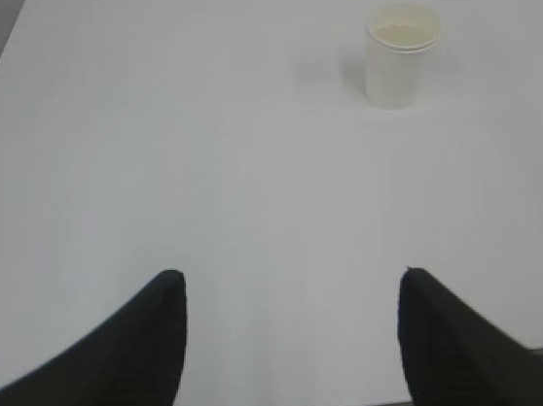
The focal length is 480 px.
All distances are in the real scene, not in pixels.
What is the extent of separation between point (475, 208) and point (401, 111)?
5.26 inches

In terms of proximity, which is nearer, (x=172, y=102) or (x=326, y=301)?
(x=326, y=301)

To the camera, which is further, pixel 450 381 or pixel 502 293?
pixel 502 293

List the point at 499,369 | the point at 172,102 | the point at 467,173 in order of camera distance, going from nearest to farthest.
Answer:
the point at 499,369, the point at 467,173, the point at 172,102

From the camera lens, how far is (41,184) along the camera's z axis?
1.517 feet

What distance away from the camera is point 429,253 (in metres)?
0.397

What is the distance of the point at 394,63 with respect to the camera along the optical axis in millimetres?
440

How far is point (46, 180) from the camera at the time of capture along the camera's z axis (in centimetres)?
46.5

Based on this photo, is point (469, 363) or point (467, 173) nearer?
point (469, 363)

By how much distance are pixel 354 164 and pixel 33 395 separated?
40.7 cm

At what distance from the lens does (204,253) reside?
41.0 centimetres

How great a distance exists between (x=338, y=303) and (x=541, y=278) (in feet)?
0.533

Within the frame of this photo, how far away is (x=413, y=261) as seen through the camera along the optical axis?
394mm

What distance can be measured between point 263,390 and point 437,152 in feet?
0.888

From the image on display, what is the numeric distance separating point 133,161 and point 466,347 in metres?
0.430

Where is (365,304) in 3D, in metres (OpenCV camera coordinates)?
(0.073, 0.079, 0.375)

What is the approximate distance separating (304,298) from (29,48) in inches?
18.19

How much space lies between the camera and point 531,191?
42.6cm

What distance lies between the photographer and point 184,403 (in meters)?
0.343

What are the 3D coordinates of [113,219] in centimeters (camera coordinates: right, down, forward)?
(-14.1, 1.4, 43.5)

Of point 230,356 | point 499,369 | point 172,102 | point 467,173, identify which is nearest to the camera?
point 499,369

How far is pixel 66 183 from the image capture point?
18.17 inches

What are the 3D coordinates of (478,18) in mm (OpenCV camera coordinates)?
(254, -226, 575)
